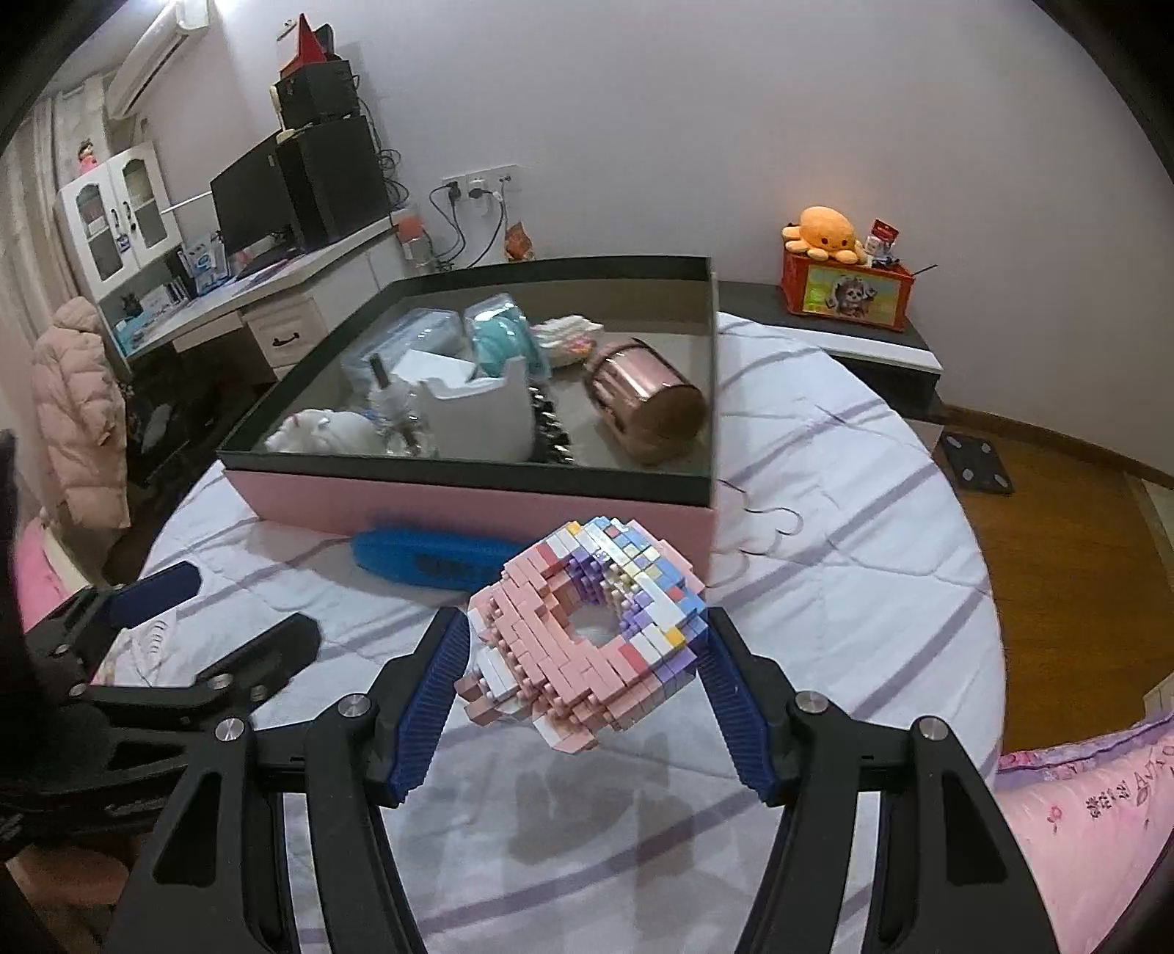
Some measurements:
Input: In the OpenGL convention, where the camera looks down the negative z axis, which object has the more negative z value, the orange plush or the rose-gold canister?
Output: the orange plush
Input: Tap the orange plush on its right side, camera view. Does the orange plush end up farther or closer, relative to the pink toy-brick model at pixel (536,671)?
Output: closer
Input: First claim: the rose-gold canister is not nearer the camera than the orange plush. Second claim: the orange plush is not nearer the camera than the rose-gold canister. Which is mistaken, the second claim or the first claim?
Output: the first claim
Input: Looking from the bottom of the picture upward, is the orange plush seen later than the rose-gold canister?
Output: yes
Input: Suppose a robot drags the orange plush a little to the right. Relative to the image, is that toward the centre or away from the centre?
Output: away from the centre
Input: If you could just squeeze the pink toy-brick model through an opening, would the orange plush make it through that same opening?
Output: no
